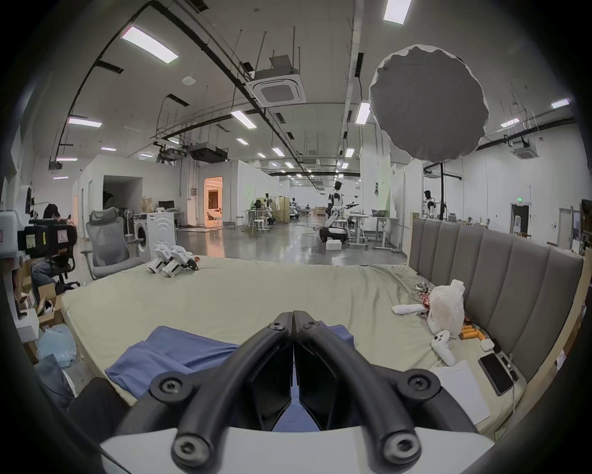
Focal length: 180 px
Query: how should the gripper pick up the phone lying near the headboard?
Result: gently, by its edges, minding the screen
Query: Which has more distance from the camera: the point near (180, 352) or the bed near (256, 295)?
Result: the bed
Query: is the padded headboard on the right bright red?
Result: no, it's grey
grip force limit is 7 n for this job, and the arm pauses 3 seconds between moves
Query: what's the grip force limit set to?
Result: 7 n
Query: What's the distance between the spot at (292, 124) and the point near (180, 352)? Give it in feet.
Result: roughly 27.6 ft
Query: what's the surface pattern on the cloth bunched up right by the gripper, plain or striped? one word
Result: plain
